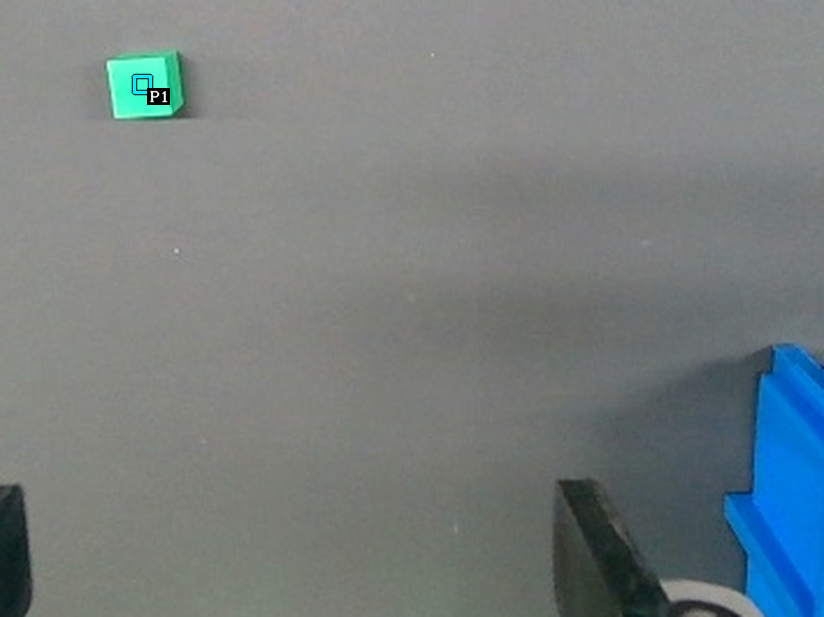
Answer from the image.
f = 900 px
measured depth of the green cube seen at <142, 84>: 21.3 inches
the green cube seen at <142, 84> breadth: 1.7 inches
